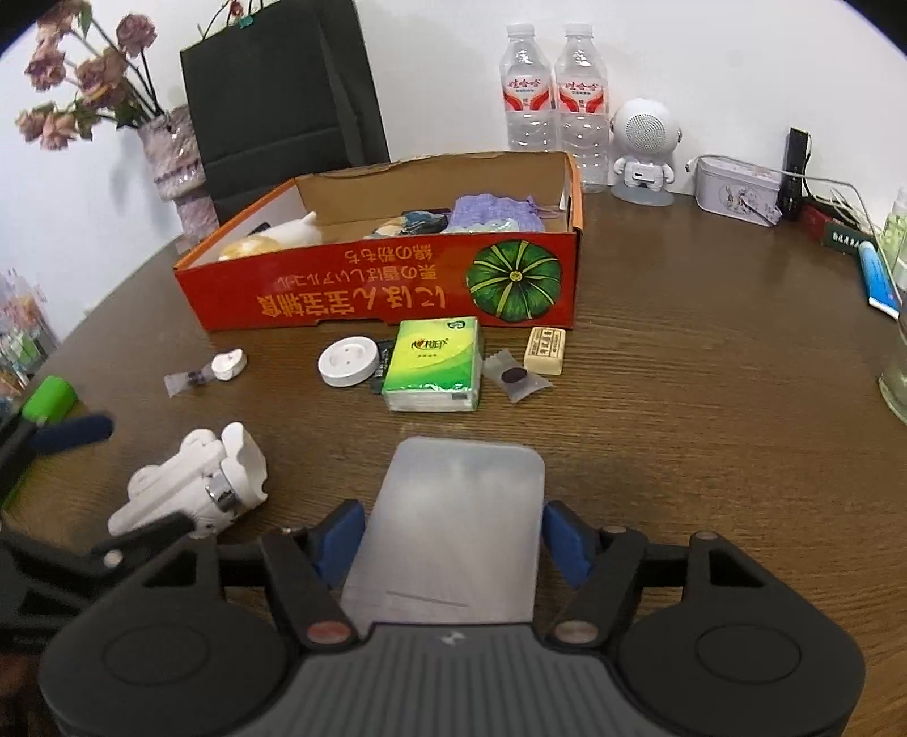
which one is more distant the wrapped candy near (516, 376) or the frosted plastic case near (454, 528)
The wrapped candy is more distant.
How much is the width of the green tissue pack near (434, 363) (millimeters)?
Close to 54 mm.
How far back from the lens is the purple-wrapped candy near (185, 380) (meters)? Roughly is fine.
Its depth is about 0.28 m.
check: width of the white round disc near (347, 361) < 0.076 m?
yep
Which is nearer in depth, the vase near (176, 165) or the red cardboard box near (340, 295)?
The red cardboard box is closest.
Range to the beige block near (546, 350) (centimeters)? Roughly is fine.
Looks like 24 cm.
